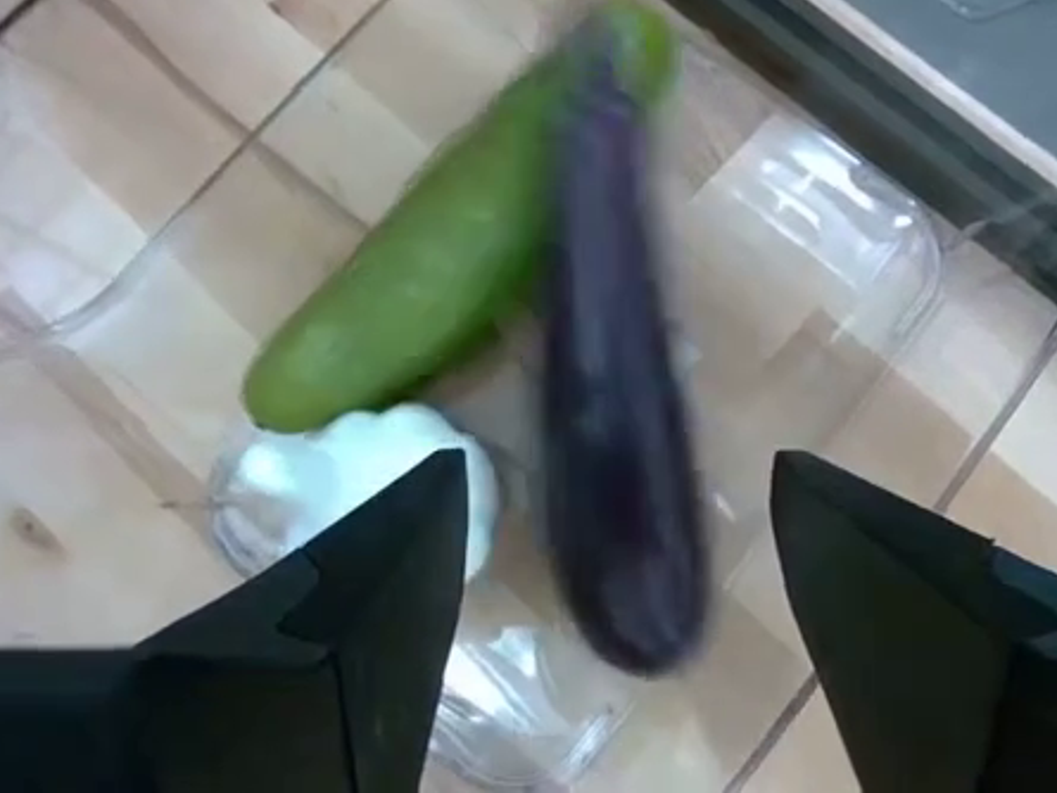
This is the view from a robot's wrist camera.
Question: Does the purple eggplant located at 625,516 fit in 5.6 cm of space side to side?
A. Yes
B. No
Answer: A

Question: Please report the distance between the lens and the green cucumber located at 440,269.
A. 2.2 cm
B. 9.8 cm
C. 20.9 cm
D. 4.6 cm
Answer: C

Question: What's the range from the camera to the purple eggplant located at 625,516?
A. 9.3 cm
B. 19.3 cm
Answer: B

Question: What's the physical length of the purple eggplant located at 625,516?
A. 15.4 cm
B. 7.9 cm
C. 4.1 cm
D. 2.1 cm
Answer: A

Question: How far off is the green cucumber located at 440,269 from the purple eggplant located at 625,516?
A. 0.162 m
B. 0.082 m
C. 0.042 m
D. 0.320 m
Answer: B

